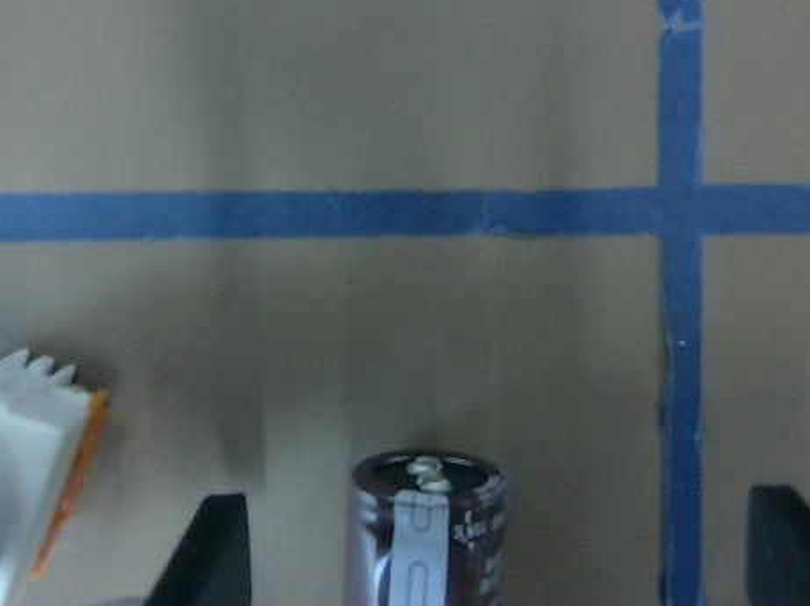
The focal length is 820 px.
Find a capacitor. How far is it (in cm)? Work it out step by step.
Position in the image: (428, 506)
Edge pixels: (350, 542), (502, 548)
Size in pixels = sqrt((502 - 350)**2 + (548 - 542)**2) = 152 px
Actual size ~ 2.8 cm
Distance from the camera = focal length * actual size / size in pixels = 820 * 2.8 / 152 = 15.1 cm
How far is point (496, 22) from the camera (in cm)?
17.2
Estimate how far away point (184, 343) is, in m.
0.167
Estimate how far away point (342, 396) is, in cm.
17.0
